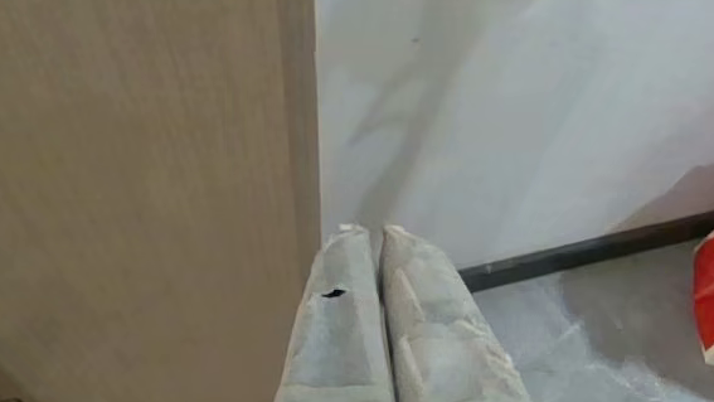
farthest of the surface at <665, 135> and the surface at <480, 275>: The surface at <480, 275>
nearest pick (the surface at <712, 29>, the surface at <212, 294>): The surface at <212, 294>
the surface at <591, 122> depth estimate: 71.9 cm
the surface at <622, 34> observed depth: 62.1 cm
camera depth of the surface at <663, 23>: 62.2 cm
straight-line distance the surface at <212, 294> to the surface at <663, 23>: 39.4 cm
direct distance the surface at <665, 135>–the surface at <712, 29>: 14.5 cm
